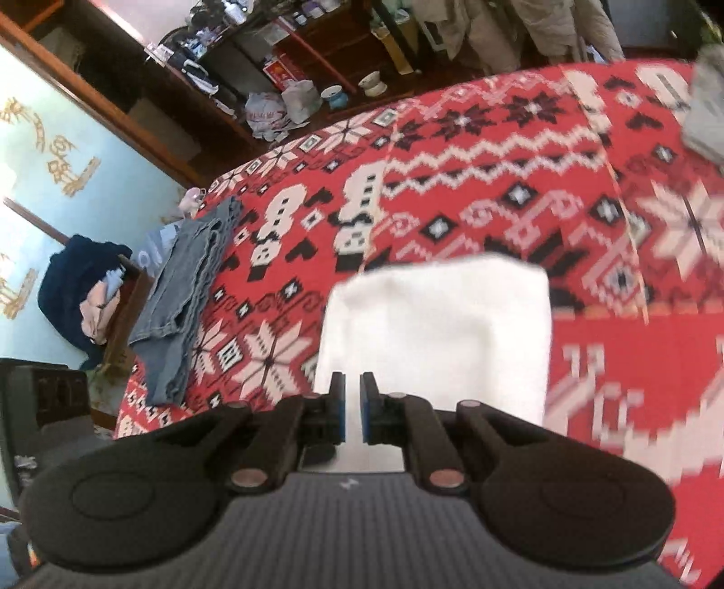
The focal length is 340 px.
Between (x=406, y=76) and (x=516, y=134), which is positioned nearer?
(x=516, y=134)

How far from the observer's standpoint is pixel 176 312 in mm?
385

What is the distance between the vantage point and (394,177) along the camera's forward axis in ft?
1.08

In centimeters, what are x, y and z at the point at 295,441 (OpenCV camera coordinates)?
(-1.3, 3.4, 7.5)

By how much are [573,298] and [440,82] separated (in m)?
1.44

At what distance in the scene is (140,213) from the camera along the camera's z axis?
58.09 inches

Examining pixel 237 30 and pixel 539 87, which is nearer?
pixel 539 87

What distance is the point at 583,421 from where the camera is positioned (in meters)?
0.15

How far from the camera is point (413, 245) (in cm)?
27.7

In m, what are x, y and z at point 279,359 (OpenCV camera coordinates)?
(-0.063, 0.057, 0.302)

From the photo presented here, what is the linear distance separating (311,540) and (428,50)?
1923 millimetres

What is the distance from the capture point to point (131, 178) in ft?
4.65

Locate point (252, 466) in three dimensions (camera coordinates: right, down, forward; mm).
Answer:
(-19, 33, 58)

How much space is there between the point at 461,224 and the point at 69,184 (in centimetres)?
174.8

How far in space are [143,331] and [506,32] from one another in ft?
3.98

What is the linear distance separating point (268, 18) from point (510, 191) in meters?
1.77

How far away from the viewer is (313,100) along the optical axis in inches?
65.88

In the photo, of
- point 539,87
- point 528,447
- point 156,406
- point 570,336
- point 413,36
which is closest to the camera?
point 528,447

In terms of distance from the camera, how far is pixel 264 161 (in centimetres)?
52.8

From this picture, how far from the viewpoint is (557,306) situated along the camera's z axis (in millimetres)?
187

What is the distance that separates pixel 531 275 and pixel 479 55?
105.6 cm

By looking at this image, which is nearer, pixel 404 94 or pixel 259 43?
pixel 404 94

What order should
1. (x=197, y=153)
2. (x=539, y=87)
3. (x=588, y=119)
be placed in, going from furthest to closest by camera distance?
(x=197, y=153) → (x=539, y=87) → (x=588, y=119)
